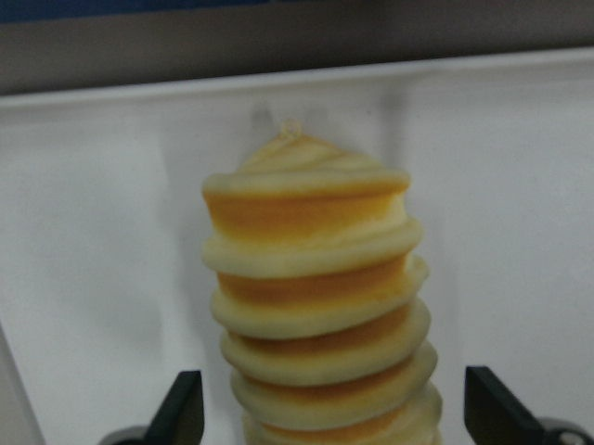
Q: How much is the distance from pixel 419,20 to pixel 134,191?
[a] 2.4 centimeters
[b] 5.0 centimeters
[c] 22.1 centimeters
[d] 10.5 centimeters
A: d
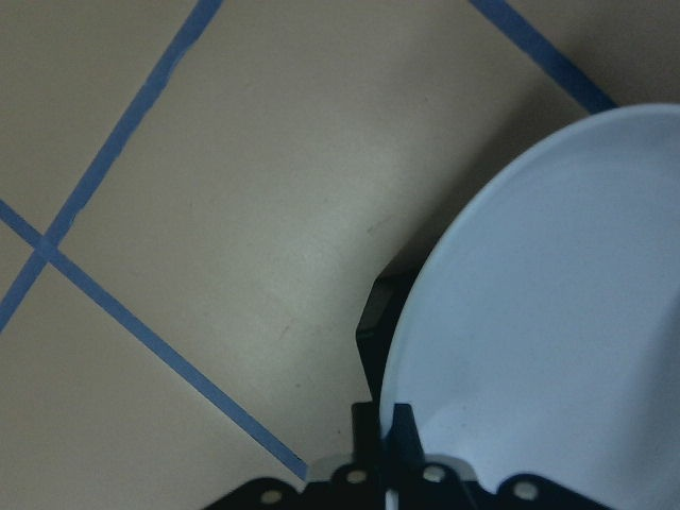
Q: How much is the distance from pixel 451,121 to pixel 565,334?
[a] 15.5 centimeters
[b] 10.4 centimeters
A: b
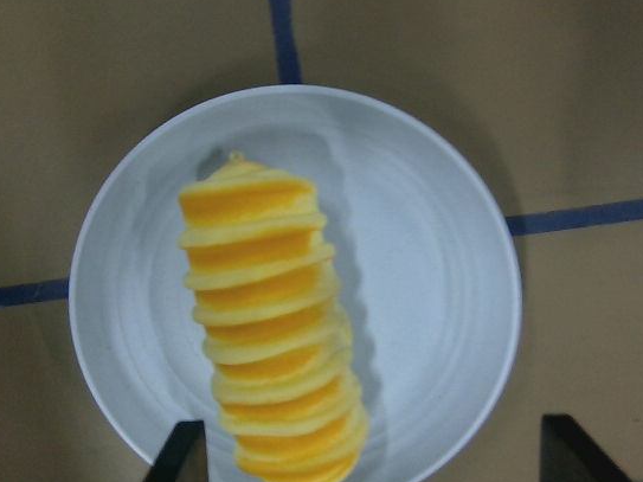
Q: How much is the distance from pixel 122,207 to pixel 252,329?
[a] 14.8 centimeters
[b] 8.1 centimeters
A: b
